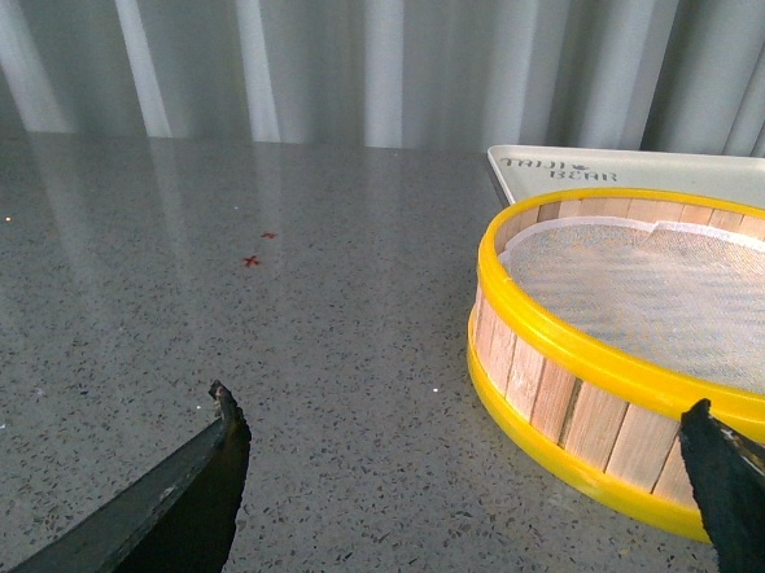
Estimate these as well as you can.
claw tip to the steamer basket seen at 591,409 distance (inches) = 4.3
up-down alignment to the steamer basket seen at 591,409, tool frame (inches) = 2.2 down
